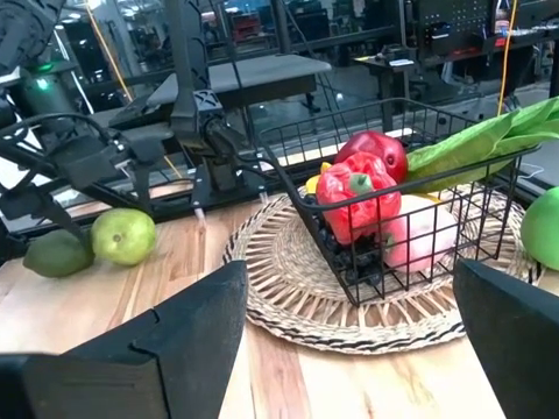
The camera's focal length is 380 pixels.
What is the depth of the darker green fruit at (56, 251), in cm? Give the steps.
Actual size ≈ 6.1 cm
Edges: (51, 231), (62, 276)
Size in pixels = sqrt((62 - 51)^2 + (276 - 231)^2) = 46 px
Depth = focal length * actual size / size in pixels = 380 * 6.1 / 46 = 50.4 cm
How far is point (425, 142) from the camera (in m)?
0.706
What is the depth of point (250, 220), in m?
0.548
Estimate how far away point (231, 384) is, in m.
0.312
